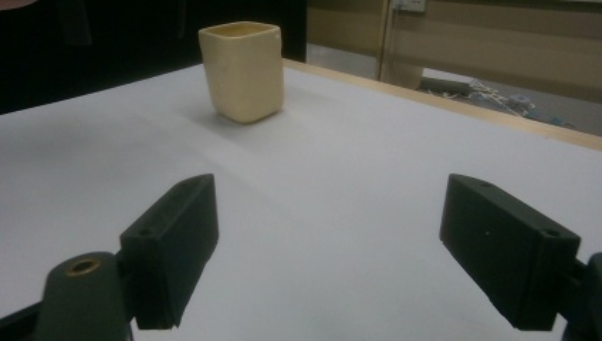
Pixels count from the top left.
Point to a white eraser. not in this picture
